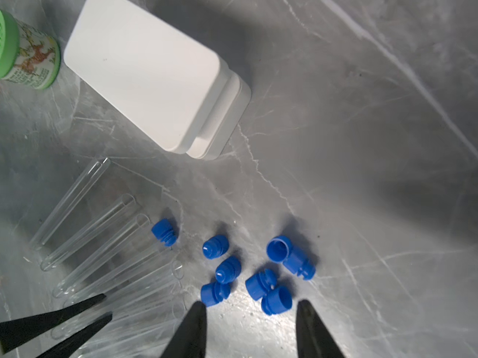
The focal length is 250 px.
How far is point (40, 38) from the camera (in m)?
0.277
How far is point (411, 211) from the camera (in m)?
0.152
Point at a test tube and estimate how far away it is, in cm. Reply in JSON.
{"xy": [98, 165], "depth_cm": 26.3}
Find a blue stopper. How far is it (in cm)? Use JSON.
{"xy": [228, 270], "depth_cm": 18.4}
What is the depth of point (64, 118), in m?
0.289
